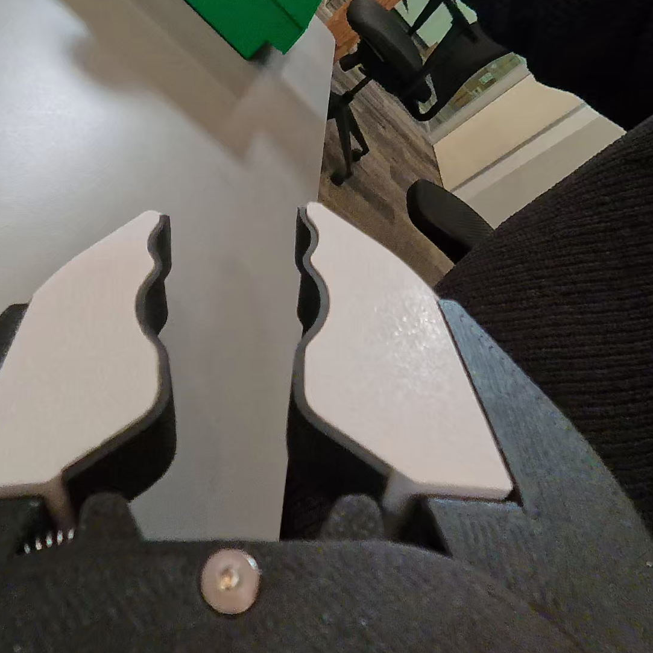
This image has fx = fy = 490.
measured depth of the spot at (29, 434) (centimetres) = 6.6
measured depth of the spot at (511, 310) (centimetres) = 29.0
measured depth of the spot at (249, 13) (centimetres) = 33.8
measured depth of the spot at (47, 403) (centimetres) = 7.0
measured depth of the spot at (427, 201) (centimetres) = 42.1
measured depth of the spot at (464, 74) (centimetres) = 189.0
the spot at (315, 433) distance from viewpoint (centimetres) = 7.4
